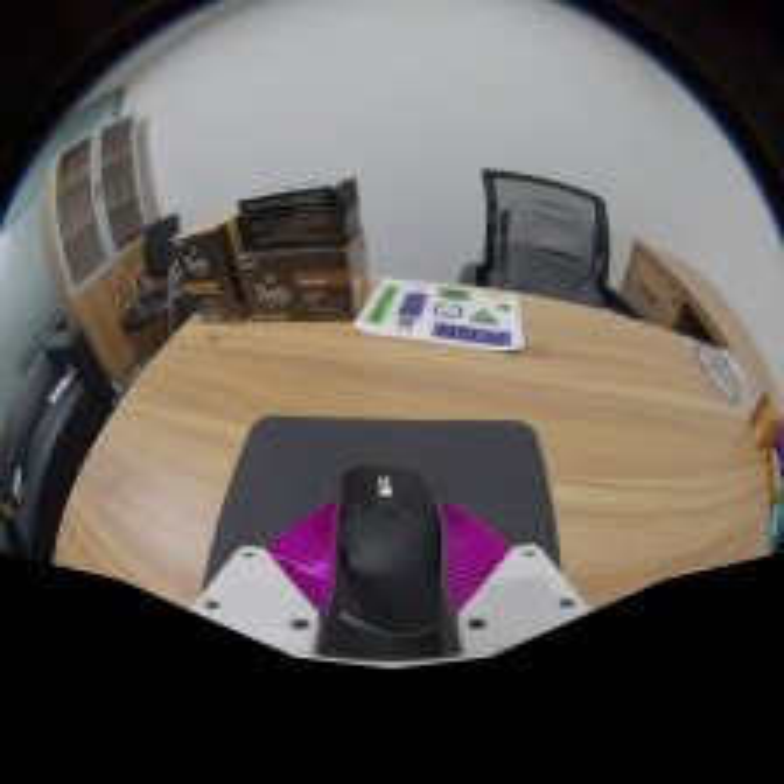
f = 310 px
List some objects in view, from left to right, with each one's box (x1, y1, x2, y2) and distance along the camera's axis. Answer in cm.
- black office chair: [119, 214, 192, 371], 137.6 cm
- brown cardboard box: [172, 214, 245, 322], 30.6 cm
- black mouse pad: [203, 416, 560, 584], 23.7 cm
- brown cardboard box: [238, 231, 368, 322], 34.2 cm
- white printed paper sheet: [354, 276, 525, 350], 38.5 cm
- black office chair: [458, 168, 644, 318], 65.4 cm

